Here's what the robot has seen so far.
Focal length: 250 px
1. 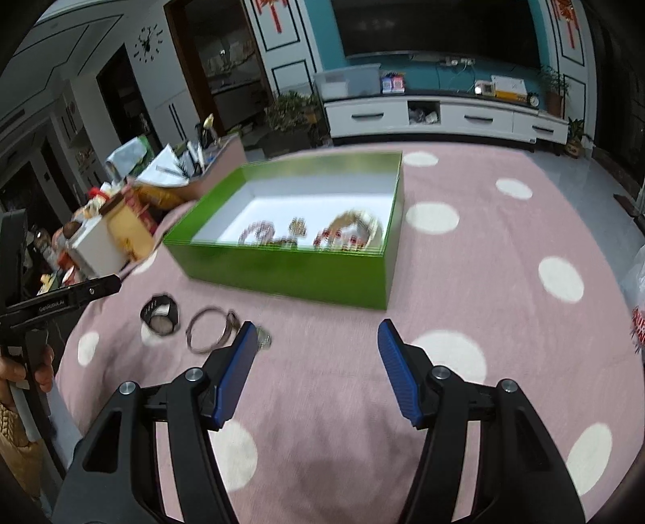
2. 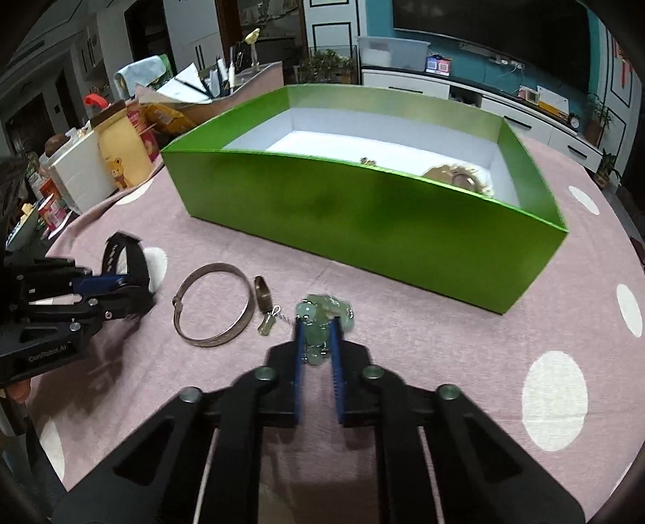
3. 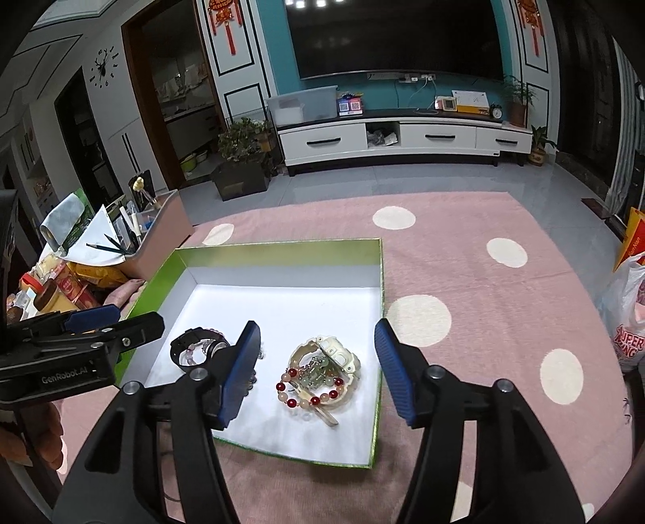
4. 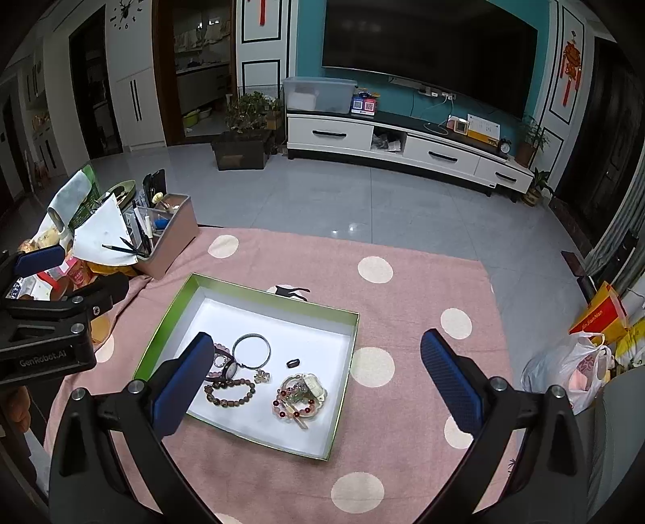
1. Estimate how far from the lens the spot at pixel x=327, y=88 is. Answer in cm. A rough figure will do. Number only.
133
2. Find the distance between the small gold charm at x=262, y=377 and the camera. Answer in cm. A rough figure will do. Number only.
33
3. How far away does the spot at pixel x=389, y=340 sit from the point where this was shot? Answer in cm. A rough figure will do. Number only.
39
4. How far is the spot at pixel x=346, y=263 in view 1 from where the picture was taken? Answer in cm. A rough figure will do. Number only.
19
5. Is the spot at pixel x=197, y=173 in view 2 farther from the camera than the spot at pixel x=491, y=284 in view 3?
No
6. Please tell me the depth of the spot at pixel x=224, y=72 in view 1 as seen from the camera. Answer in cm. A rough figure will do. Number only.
297
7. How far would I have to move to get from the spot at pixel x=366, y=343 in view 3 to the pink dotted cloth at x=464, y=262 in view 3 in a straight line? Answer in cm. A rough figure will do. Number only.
18
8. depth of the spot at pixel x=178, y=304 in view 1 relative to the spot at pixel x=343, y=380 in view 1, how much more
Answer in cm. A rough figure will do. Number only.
11
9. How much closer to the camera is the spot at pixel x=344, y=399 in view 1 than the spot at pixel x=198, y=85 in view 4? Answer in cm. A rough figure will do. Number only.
211
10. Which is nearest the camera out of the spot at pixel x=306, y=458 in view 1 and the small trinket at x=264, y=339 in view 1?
spot at pixel x=306, y=458 in view 1
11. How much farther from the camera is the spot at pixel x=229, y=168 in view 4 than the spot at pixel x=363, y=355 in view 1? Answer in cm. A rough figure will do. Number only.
144
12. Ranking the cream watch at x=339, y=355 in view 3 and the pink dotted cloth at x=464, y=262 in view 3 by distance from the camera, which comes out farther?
pink dotted cloth
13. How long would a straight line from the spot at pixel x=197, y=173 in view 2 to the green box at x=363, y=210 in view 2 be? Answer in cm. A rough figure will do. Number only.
12
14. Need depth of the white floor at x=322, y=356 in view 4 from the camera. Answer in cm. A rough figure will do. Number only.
36
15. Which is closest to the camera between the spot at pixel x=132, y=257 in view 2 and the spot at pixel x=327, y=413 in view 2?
spot at pixel x=327, y=413 in view 2
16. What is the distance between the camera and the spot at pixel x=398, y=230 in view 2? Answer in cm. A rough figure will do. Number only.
12
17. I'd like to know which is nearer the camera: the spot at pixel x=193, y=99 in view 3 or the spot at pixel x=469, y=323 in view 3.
spot at pixel x=469, y=323 in view 3
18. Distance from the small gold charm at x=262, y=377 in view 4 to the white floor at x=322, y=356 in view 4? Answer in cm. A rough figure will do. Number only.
10
